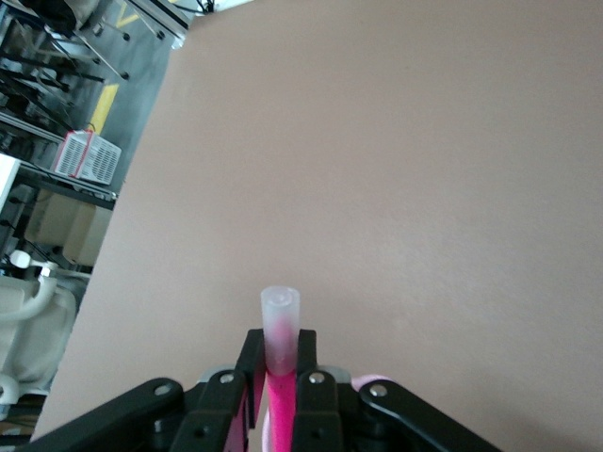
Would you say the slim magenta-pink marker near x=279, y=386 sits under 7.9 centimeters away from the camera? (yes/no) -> No.
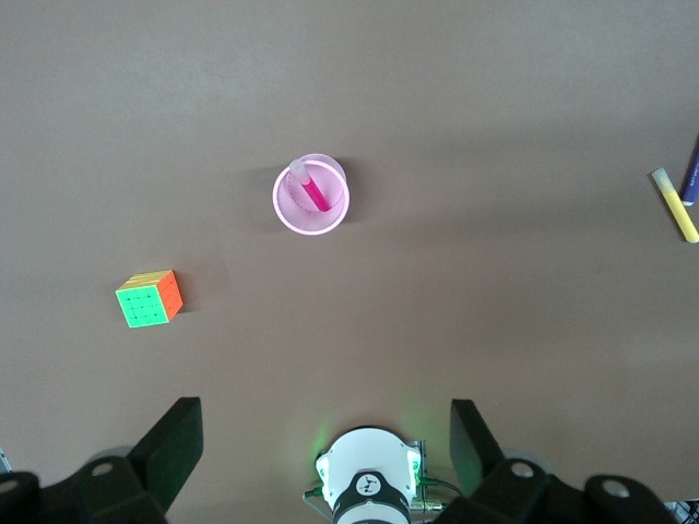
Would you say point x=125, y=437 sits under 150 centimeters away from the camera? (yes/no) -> Yes.
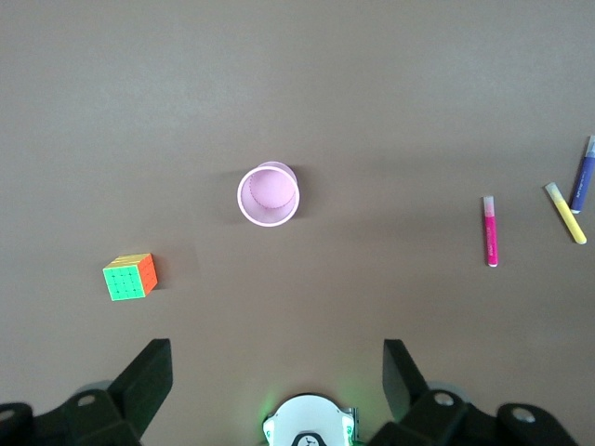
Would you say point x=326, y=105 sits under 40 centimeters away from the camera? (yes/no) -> No.
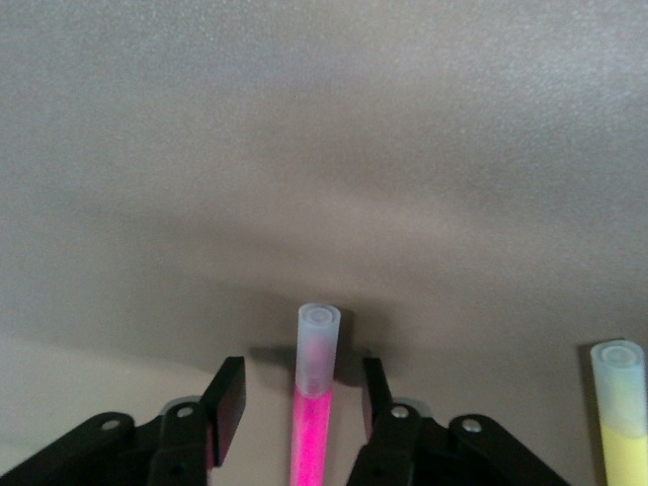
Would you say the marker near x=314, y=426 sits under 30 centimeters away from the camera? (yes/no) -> Yes.
